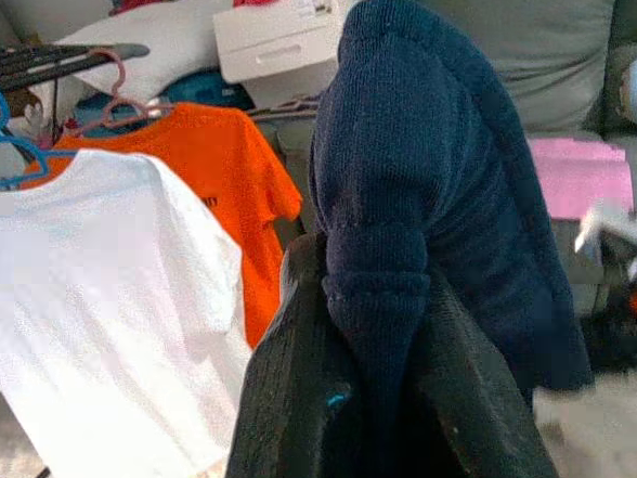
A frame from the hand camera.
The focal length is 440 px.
- Which has more distance from the camera: the spot at pixel [157, 257] or the navy knit at [412, 167]? Tell me briefly.
- The spot at pixel [157, 257], I'd say.
- Figure out whether the spot at pixel [59, 293] or the spot at pixel [421, 95] is nearer the camera. Answer in a sentence.
- That's the spot at pixel [421, 95].
- Please report the distance between the lens and the spot at pixel [39, 427]. Answer in inches. Tell me briefly.
- Looks like 27.7in.
- How far off is the spot at pixel [373, 380] from whoever took this picture (inches)? Tell me briefly.
- Around 2.4in.
- Quick one: the spot at pixel [315, 5] nearer the lens than the spot at pixel [360, 352]? (Y/N)
- N
